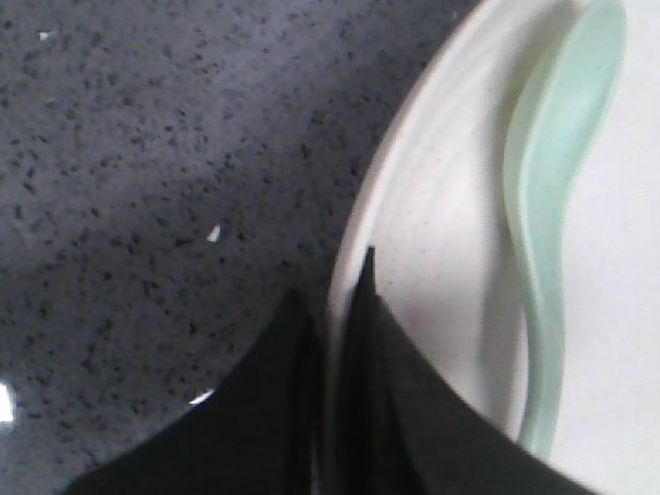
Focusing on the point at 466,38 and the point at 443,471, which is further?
the point at 466,38

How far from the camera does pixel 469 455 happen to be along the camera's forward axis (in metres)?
0.071

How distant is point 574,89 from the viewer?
160 mm

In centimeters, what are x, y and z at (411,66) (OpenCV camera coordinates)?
(2.5, -5.4, 18.1)

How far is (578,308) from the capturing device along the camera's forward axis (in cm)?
18.6

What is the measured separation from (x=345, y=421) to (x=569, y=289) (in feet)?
0.335

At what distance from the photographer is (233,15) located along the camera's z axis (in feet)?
0.542

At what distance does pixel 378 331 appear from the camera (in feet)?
0.334

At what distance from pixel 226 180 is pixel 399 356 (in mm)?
89

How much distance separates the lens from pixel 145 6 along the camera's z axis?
0.159m

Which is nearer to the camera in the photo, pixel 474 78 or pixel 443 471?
pixel 443 471

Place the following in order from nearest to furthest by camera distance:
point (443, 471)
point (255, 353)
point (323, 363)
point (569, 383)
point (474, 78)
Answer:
point (443, 471) < point (255, 353) < point (323, 363) < point (474, 78) < point (569, 383)

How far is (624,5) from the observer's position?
16.9 centimetres

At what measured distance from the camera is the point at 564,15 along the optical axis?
0.163 meters

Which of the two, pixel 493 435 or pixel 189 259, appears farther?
pixel 189 259

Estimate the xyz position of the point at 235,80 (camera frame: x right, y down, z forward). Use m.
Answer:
(-0.026, -0.046, 0.166)

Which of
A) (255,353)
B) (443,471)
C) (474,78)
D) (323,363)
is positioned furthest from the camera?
(474,78)

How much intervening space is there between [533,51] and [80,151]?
12.2 centimetres

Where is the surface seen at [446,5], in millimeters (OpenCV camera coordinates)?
(36, -74, 183)

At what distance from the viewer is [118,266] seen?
0.160m

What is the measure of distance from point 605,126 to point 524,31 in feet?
0.146

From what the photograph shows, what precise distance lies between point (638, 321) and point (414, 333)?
0.272 feet
